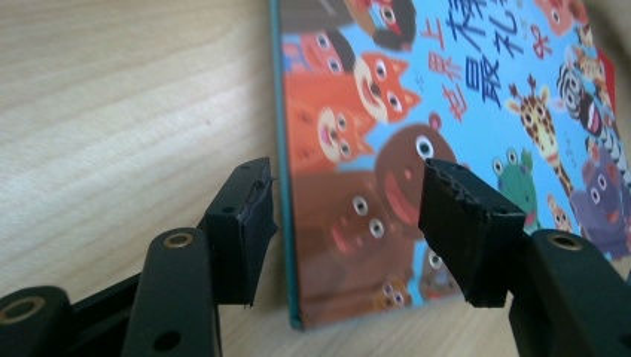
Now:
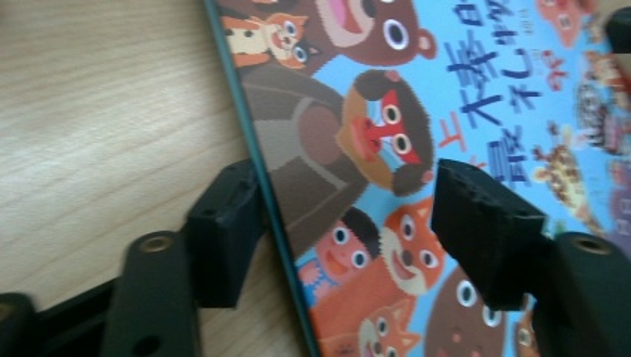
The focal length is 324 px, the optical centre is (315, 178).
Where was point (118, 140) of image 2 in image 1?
[112, 60]
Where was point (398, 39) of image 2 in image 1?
out of view
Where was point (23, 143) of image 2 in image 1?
[27, 55]
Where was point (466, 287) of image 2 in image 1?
hidden
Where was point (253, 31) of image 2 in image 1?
out of view
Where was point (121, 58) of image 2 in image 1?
out of view
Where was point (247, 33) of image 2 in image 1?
out of view
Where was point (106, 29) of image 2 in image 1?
out of view
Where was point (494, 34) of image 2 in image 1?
out of view
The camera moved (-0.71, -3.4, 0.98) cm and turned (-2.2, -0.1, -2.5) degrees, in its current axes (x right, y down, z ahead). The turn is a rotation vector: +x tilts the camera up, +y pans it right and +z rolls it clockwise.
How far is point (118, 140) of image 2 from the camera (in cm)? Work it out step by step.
Match in image 1: (112, 60)
Lens distortion: small
With the camera's turn undone = (112, 60) rotated by (2.2, 0.1, 2.5) degrees = (115, 37)
Disparity in y = 37 - 140 = -103 px
Pixels from centre = 37 - 178 = -141 px
Depth = (focal length · move down - pixels from centre · move ahead) / disparity = (324 · (-3.4) - (-141) · 0.98) / (-103) = (-1101.6 - (-138.18)) / (-103) = -963.42 / (-103) = 9.4 cm
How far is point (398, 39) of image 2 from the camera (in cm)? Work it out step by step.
Match in image 1: out of view, so can't triangulate
Depth by eye ≈ 13.0 cm
